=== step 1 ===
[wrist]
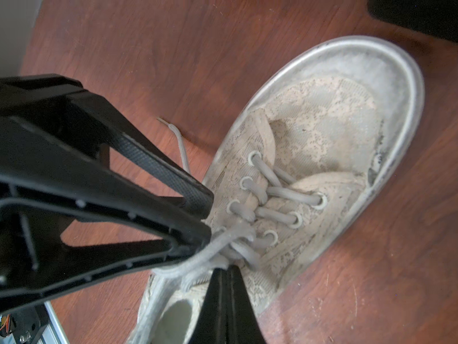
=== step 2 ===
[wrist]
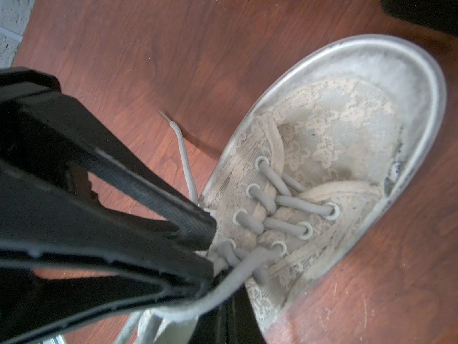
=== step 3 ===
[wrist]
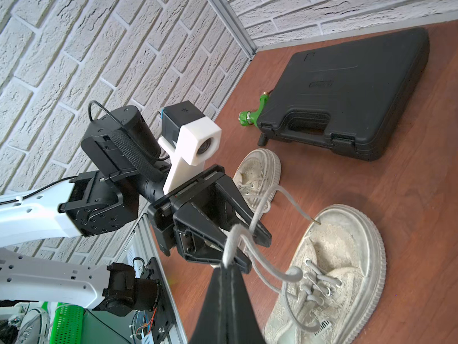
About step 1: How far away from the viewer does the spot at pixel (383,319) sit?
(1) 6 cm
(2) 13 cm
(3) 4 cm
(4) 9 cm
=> (2) 13 cm
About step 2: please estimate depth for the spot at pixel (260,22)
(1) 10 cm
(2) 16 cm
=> (2) 16 cm
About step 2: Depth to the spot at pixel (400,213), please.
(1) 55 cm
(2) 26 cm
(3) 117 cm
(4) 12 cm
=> (4) 12 cm
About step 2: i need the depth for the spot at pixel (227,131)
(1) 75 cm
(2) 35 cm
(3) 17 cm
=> (3) 17 cm
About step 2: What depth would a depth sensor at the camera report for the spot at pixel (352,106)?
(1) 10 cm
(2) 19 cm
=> (1) 10 cm
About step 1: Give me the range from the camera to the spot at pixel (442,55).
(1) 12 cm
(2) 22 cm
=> (1) 12 cm
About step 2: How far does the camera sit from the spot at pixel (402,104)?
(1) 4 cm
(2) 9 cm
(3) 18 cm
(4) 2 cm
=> (2) 9 cm
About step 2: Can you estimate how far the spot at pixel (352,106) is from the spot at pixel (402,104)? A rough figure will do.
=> 2 cm
